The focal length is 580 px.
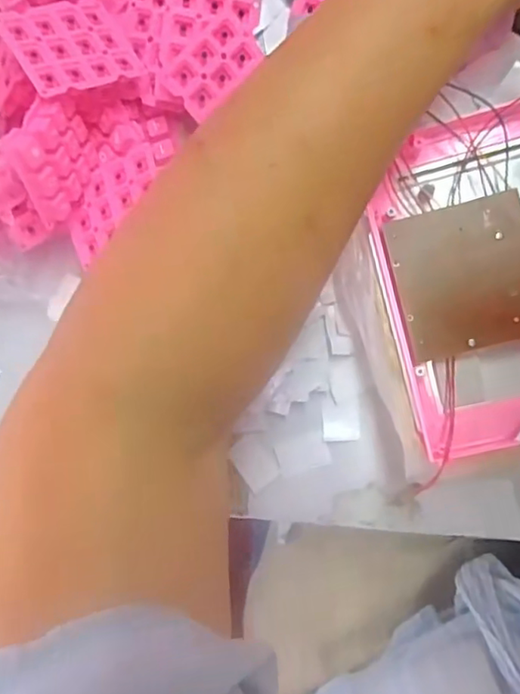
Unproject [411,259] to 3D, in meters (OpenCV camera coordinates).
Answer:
(0.076, -0.043, 0.292)

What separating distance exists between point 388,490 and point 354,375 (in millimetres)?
67

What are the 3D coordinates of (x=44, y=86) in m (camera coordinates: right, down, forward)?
(-0.104, -0.125, 0.283)

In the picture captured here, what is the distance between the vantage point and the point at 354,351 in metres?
0.326

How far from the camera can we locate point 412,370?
11.31 inches

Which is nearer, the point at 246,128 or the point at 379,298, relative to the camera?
the point at 246,128

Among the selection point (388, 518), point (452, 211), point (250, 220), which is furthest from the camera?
point (388, 518)

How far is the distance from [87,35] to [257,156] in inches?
6.74

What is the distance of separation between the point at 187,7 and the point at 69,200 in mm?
119

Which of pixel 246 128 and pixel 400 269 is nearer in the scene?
pixel 246 128

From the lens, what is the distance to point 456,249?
290mm

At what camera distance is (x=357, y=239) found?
30.5 centimetres

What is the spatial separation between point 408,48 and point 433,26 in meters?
0.013

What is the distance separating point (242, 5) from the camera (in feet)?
1.032

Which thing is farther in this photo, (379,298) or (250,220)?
(379,298)

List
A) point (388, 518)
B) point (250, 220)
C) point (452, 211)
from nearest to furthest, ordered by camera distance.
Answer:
point (250, 220) → point (452, 211) → point (388, 518)

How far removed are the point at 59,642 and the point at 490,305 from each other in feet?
0.787

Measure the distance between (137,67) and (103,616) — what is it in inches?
10.86

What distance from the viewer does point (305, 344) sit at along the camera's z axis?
1.084 ft

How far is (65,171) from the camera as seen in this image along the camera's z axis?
0.964 feet

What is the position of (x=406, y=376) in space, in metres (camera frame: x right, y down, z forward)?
(0.073, 0.015, 0.288)

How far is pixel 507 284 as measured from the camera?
0.935 feet

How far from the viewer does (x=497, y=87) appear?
12.24 inches
